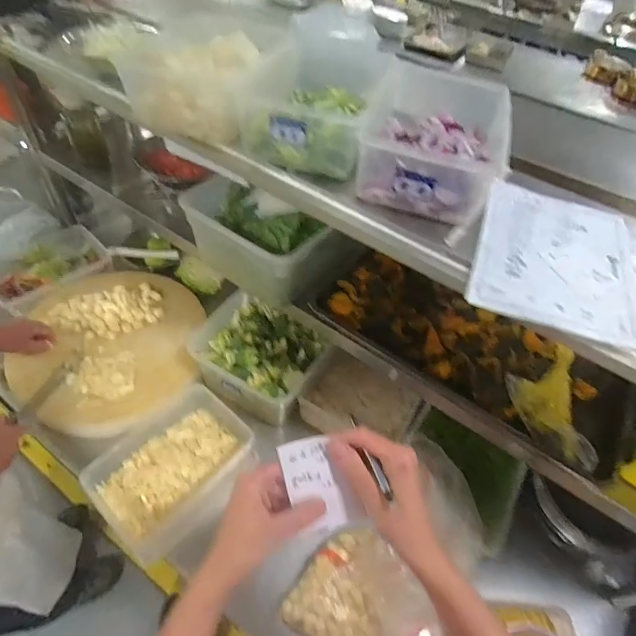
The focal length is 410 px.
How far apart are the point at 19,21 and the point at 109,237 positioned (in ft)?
2.78

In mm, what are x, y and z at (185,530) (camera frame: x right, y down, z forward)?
(-273, 437, 838)

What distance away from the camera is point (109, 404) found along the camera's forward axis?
930 millimetres

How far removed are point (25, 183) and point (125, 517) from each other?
163.3cm

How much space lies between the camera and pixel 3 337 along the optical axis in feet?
2.90

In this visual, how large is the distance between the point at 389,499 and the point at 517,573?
0.71 metres

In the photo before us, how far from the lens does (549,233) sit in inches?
23.46

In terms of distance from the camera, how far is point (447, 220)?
597 mm

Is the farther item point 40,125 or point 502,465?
point 40,125

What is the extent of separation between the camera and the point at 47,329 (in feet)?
3.24

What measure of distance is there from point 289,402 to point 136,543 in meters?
0.41

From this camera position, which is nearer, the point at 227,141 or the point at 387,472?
the point at 387,472

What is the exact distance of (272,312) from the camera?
1110 millimetres

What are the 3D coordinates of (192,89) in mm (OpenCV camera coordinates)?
(-191, -350, 624)

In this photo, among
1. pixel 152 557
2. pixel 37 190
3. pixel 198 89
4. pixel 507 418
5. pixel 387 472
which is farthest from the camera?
pixel 37 190

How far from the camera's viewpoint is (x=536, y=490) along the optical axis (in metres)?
0.89

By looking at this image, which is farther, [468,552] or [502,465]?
[502,465]

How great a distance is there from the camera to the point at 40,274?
118.0 cm

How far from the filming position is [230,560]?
408 mm

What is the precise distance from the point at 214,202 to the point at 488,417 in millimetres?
694

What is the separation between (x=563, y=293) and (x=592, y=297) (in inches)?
1.48

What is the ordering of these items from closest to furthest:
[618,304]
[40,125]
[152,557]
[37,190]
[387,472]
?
1. [387,472]
2. [618,304]
3. [152,557]
4. [40,125]
5. [37,190]

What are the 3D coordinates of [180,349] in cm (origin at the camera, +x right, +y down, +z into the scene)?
(-34.1, 7.7, 101.2)
